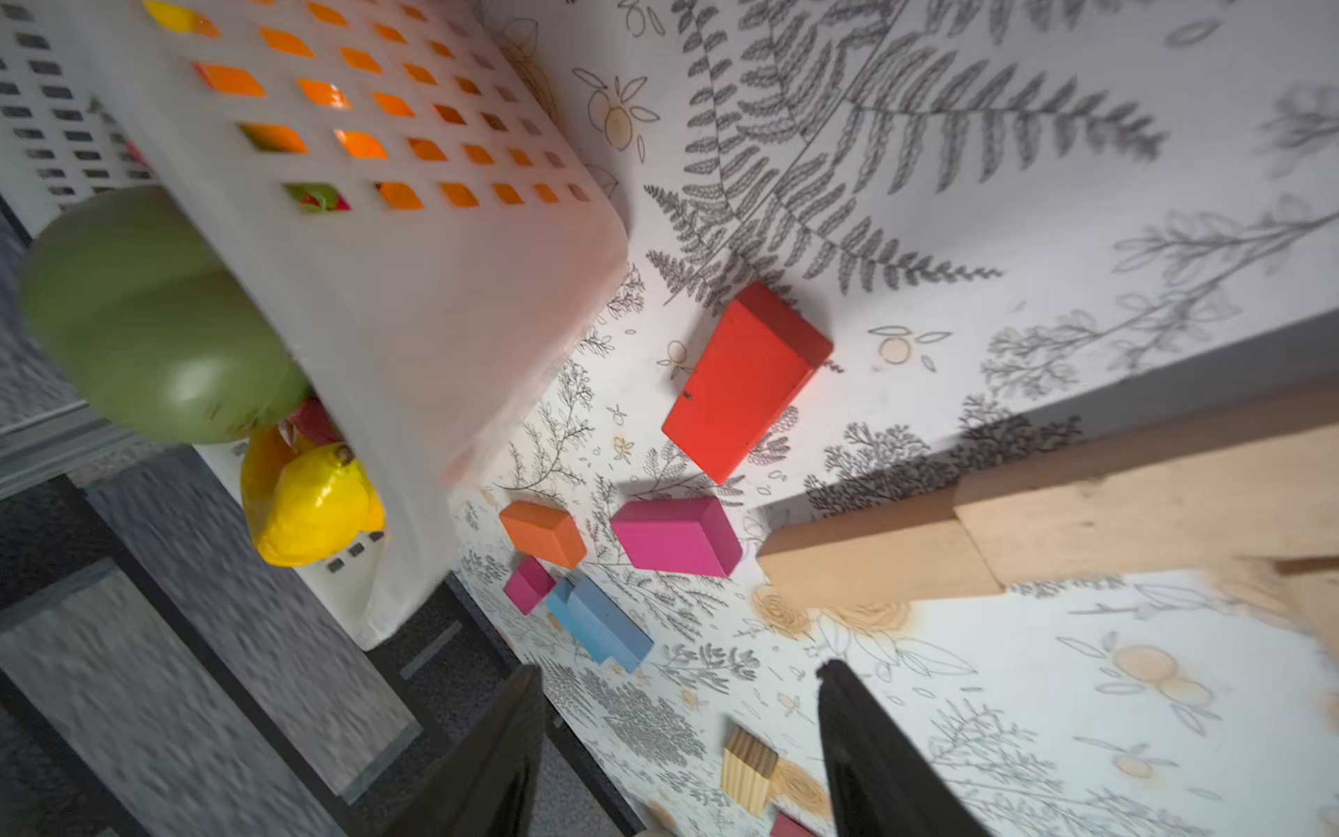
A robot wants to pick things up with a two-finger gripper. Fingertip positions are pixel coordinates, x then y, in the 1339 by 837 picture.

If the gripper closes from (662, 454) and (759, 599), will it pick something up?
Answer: No

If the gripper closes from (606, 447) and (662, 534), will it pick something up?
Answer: No

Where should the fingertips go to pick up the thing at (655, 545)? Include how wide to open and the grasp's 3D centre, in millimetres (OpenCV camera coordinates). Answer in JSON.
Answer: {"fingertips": [[633, 476], [723, 582]], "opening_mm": 62, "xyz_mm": [1, 47, 220]}

